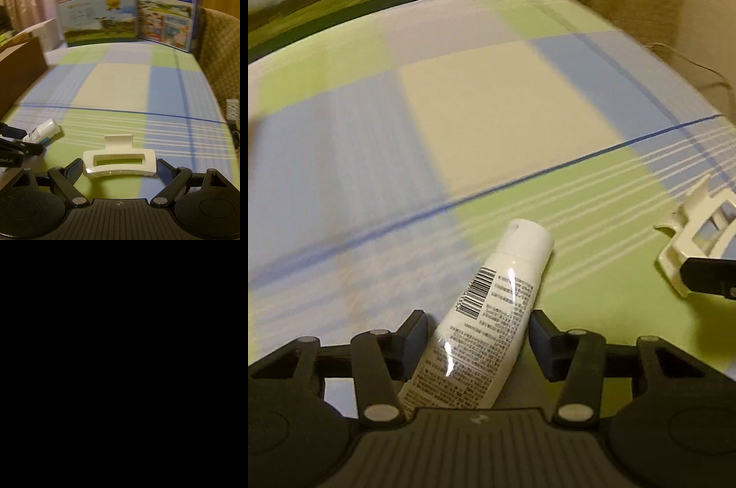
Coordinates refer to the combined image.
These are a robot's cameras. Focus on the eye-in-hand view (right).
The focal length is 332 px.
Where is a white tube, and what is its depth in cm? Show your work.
Location: (484, 311)
Opposite edges: (454, 305), (521, 346)
Size in the image = √((521 − 454)² + (346 − 305)²) = 79 px
Real size ≈ 3.5 cm
Distance = focal length × real size / size in the image = 332 × 3.5 / 79 = 14.7 cm
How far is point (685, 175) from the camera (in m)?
0.212
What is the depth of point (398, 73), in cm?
26.4
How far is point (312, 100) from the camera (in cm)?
24.9
